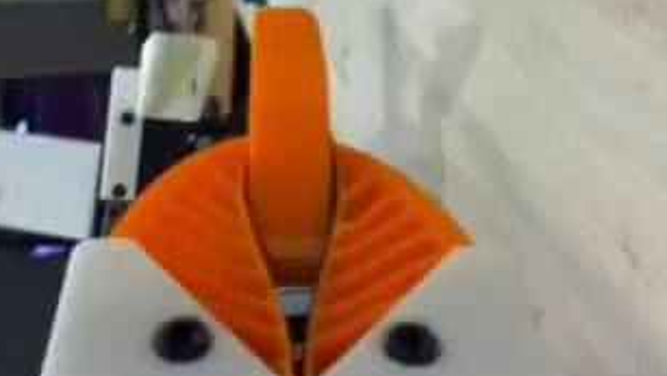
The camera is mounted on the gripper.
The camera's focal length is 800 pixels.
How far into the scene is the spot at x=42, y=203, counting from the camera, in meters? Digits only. 0.462
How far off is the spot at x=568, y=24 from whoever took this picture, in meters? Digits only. 0.347
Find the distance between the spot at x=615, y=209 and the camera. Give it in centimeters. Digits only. 32.8
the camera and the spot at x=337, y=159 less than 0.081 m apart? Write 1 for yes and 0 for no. 0
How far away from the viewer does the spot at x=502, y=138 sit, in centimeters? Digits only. 40.7
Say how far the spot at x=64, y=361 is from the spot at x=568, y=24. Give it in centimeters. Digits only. 27.8
